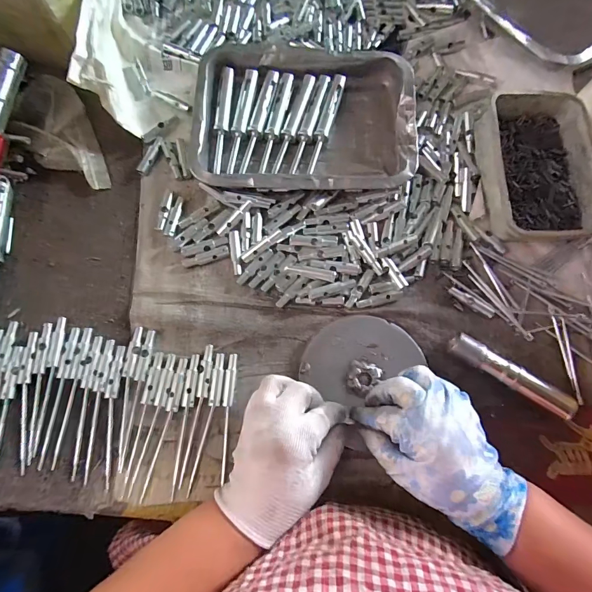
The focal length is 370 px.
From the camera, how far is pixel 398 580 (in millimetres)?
222

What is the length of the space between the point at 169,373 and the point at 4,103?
0.35 meters

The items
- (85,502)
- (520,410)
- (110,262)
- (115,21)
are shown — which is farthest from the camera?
(115,21)

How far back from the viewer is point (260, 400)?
0.31 meters

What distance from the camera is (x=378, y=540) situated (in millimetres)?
255

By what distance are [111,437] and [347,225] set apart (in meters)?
0.32

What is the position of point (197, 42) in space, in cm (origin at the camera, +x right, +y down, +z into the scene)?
(-12.9, -33.2, 48.0)

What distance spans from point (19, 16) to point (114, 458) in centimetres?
49.8

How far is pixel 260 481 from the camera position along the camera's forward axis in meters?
0.28

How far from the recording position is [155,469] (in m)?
0.33

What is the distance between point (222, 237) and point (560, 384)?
38.7 centimetres

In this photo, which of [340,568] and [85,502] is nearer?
[340,568]

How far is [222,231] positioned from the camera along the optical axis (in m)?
0.41

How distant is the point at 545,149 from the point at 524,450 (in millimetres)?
353

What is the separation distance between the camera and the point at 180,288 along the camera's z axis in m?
0.39

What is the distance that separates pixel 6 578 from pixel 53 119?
53.1cm

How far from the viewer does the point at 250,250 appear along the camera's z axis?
394 mm

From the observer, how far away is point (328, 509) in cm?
28.8

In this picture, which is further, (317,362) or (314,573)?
(317,362)

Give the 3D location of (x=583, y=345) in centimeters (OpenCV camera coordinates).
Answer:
(30.6, 5.2, 39.0)

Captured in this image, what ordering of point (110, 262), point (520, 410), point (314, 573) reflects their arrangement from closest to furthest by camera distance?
point (314, 573)
point (520, 410)
point (110, 262)

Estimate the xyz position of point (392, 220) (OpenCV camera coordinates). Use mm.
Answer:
(110, -86, 416)

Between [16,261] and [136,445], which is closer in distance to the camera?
[136,445]
